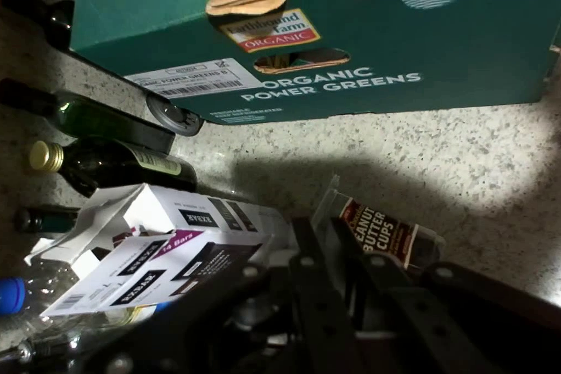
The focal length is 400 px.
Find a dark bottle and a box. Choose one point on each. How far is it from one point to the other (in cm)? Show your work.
Dark bottle: at (99, 162), depth ≈ 50.4 cm
Box: at (445, 54), depth ≈ 34.2 cm
Difference across the image ≈ 35.9 cm
Depth difference = 50.4 - 34.2 = 16.2 cm
Straight-line distance = √(difference across the image² + depth difference²) = √(35.9² + 16.2²) = 39.4 cm
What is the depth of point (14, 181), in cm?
51.2
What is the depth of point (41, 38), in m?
0.559
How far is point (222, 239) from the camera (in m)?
0.401
